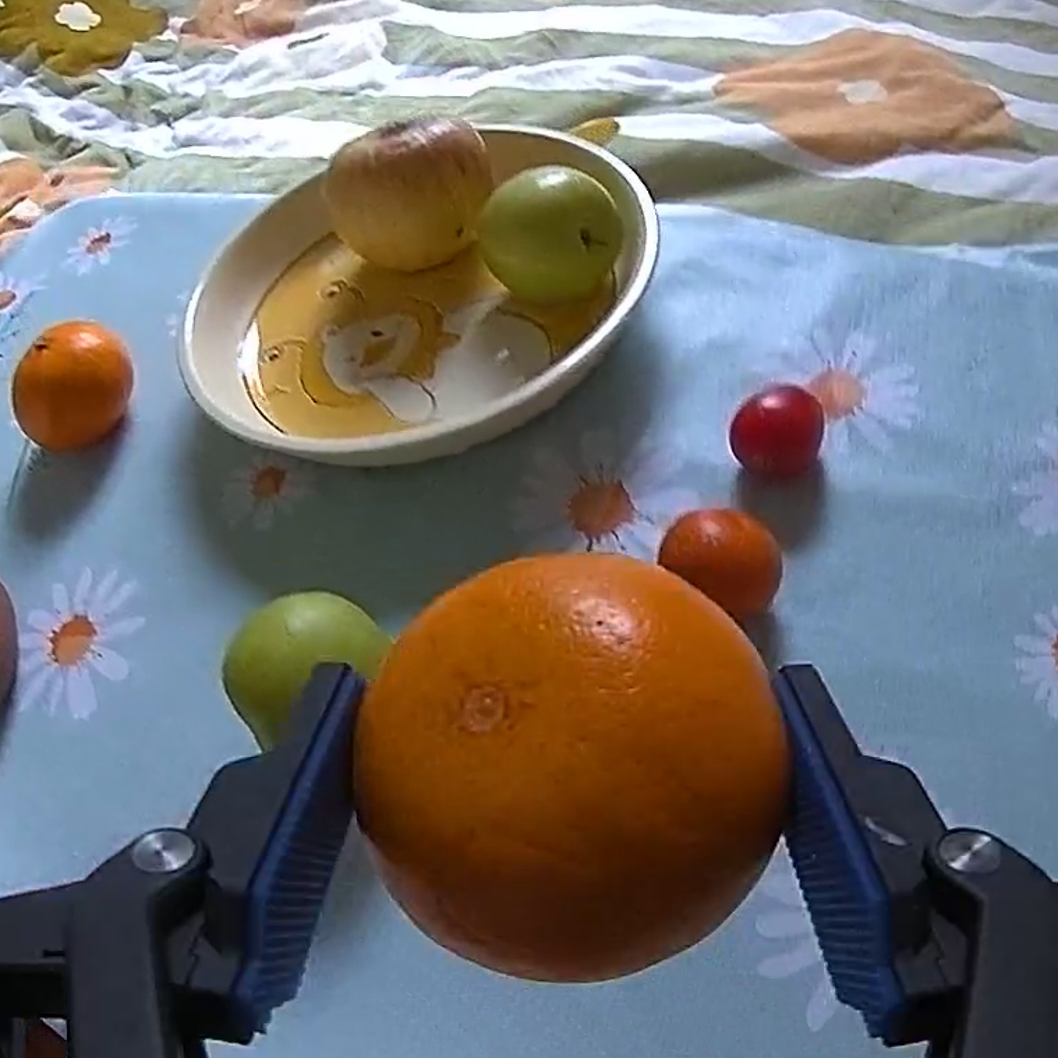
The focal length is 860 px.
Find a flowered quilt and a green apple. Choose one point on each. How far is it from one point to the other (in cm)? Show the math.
Flowered quilt: at (846, 80), depth ≈ 75.4 cm
Green apple: at (552, 232), depth ≈ 30.7 cm
Offset across the image ≈ 41.4 cm
Depth offset = 75.4 - 30.7 = 44.7 cm
Distance = √(offset across the image² + depth offset²) = √(41.4² + 44.7²) = 60.9 cm
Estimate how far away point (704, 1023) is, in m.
0.183
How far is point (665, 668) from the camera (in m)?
0.095
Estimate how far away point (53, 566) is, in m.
0.310
